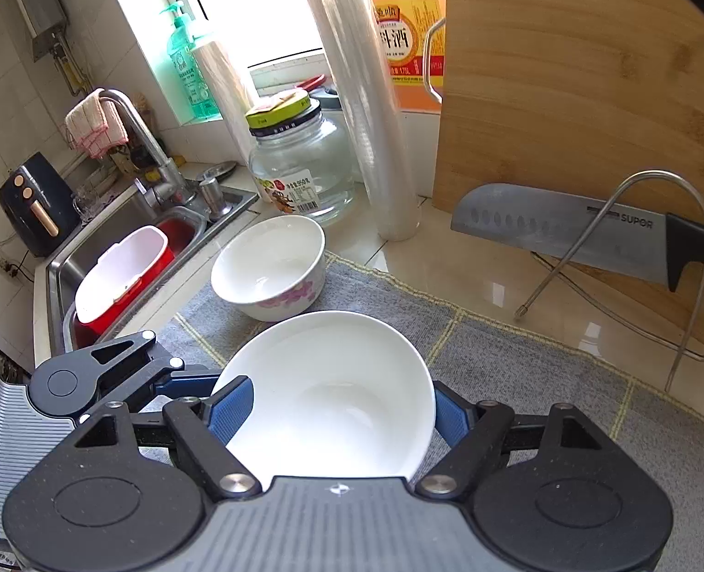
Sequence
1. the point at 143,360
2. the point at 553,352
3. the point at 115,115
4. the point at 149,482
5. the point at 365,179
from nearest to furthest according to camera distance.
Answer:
the point at 149,482 → the point at 143,360 → the point at 553,352 → the point at 365,179 → the point at 115,115

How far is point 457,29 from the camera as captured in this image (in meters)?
0.19

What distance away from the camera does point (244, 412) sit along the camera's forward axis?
4.62 inches

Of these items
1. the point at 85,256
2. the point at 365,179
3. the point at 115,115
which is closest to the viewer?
the point at 365,179

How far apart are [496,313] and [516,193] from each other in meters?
0.10

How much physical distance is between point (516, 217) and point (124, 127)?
0.66 metres

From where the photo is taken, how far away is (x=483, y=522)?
0.143ft

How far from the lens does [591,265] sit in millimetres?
191

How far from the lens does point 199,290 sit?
1.241ft

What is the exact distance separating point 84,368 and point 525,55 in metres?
0.32

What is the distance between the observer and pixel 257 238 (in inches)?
13.27

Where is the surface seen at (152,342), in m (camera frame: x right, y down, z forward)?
(-0.116, 0.032, 0.174)

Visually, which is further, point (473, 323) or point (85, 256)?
point (85, 256)

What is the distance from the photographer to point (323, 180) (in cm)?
35.8

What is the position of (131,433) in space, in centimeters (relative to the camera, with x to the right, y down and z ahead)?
(-5.4, 3.5, 6.5)

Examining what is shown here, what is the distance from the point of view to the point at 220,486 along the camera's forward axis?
0.05m

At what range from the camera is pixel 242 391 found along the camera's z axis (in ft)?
0.38

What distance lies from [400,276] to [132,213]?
0.84m

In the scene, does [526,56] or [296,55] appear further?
[296,55]

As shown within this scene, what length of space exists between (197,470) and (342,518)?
33mm

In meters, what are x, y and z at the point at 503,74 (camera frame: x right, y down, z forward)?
(0.106, -0.147, 0.188)

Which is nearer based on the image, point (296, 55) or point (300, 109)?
point (300, 109)

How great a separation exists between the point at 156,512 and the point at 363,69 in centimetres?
27.9
